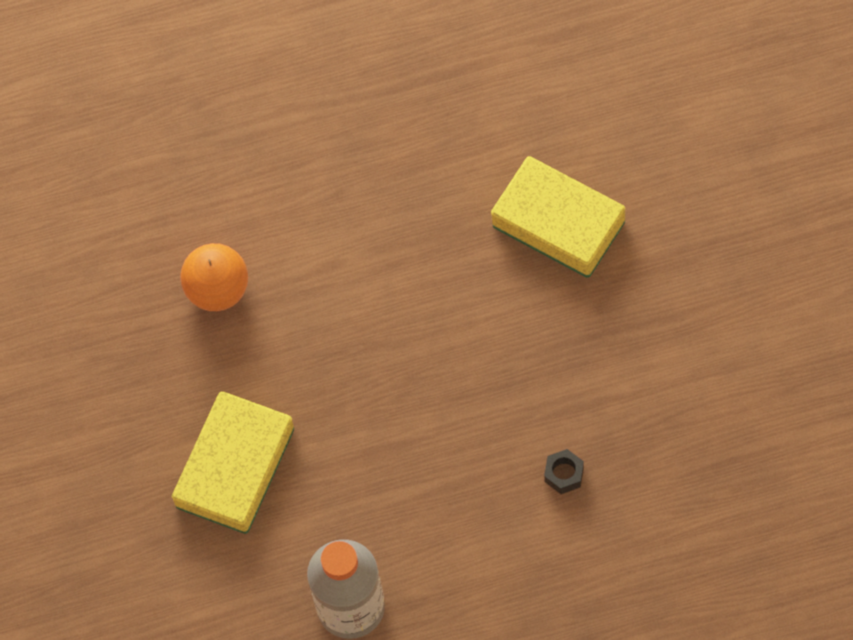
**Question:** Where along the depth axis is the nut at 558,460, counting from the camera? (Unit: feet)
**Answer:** 9.4 feet

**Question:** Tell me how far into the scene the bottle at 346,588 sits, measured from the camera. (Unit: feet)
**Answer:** 9.0 feet

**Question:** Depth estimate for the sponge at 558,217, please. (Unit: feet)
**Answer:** 9.6 feet

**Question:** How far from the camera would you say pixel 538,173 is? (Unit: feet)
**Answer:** 9.7 feet

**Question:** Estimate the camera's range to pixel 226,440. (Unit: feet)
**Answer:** 9.4 feet

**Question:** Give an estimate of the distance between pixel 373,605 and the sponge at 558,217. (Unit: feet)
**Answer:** 1.3 feet

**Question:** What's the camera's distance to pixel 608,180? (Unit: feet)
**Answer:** 9.8 feet

